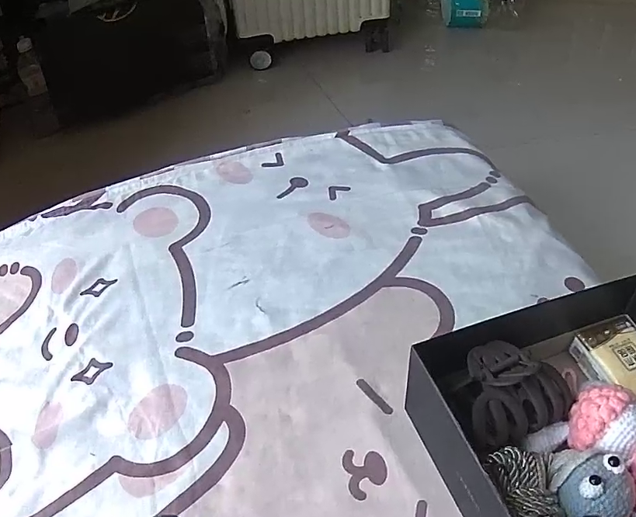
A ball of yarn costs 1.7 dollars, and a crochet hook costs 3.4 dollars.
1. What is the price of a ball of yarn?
A ball of yarn costs 1.7 dollars.
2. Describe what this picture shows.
A white and pink cloth printed with cartoon animals covers a surface, with an open black box holding a dark hair clip and crocheted toys at the lower right, and a tiled floor with a white ribbed object on wheels behind.
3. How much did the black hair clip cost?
The photo doesn't show what the hair clip cost, so I can't tell.
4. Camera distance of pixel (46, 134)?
45.6 inches
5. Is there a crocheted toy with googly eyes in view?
Yes, a grey-blue crocheted toy with googly eyes is in the box.
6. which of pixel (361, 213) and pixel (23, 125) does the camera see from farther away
pixel (23, 125)
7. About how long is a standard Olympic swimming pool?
An Olympic swimming pool is 50 metres long.
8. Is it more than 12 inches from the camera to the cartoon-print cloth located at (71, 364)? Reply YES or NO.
YES
